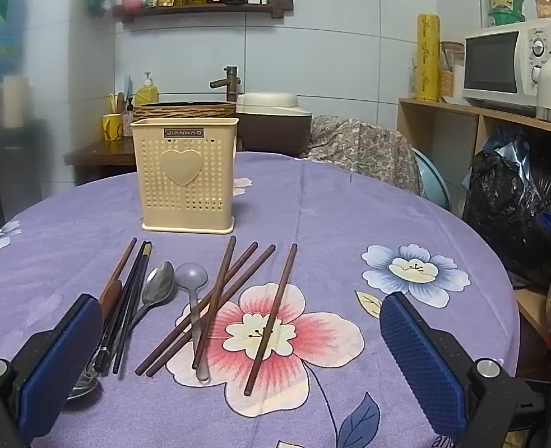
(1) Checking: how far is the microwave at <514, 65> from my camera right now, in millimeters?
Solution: 723
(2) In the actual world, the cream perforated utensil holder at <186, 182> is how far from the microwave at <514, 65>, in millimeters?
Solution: 929
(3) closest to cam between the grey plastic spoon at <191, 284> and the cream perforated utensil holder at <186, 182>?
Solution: grey plastic spoon
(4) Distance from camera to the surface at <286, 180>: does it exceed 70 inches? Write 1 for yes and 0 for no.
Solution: 0
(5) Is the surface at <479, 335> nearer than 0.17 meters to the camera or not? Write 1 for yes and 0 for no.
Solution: 0
